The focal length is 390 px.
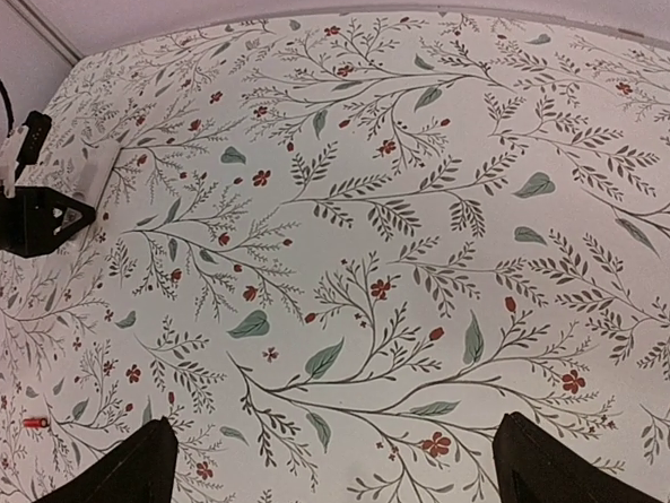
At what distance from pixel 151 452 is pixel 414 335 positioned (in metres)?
0.178

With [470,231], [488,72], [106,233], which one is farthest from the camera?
[106,233]

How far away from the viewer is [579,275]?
214mm

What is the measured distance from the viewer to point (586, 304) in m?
0.206

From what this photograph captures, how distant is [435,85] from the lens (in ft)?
0.992

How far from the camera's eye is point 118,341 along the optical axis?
0.992 feet

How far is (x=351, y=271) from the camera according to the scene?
26.3 centimetres

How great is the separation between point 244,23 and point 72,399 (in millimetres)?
484

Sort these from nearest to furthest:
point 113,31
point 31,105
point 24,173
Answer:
point 24,173
point 113,31
point 31,105

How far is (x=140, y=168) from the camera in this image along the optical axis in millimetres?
380

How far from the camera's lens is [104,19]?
52.6 centimetres

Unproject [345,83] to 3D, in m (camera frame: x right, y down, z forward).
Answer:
(0.010, -0.155, 0.333)

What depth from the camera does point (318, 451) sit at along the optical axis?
22.3 centimetres

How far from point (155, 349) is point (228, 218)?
12.6 cm

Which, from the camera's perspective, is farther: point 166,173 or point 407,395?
point 166,173

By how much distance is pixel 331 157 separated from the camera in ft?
0.998

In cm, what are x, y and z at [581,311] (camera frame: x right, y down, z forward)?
(15.4, 3.8, 20.6)

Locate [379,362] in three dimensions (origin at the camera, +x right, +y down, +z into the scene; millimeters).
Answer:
(28, 69, 234)

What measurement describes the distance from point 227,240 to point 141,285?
9.6cm

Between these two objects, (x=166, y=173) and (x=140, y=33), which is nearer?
(x=166, y=173)

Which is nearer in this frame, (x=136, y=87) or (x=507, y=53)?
(x=507, y=53)

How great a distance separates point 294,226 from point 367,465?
0.579ft

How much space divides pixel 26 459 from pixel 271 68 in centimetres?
51.4
